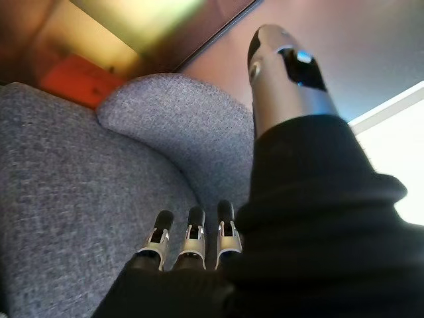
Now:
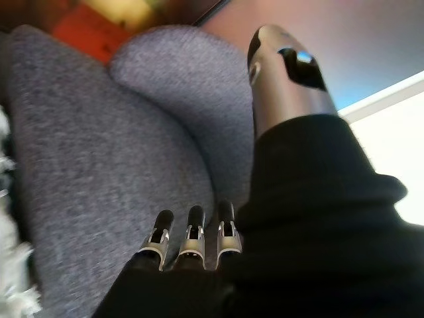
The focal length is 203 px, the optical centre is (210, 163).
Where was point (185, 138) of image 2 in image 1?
[175, 175]
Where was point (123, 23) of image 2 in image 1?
[112, 68]
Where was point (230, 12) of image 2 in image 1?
[213, 55]
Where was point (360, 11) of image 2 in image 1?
[331, 50]
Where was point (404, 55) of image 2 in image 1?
[375, 87]
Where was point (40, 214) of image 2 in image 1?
[18, 280]
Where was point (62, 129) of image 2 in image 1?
[46, 183]
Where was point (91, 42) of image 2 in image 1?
[82, 85]
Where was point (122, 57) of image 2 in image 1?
[110, 105]
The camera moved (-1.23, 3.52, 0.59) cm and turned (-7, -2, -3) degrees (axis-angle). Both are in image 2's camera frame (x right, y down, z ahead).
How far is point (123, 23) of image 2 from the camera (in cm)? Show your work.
Match in image 1: (112, 68)
Lens distortion: small
Corrected for the turn = (112, 68) rotated by (7, 2, 3) degrees = (120, 32)
Disparity in y = 32 - 23 = 9 px, too small to triangulate
Depth ~ 90.2 cm
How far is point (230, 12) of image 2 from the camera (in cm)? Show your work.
Match in image 1: (213, 55)
Lens distortion: small
Corrected for the turn = (213, 55) rotated by (7, 2, 3) degrees = (227, 21)
Disparity in y = 21 - 12 = 9 px, too small to triangulate
Depth ~ 98.2 cm
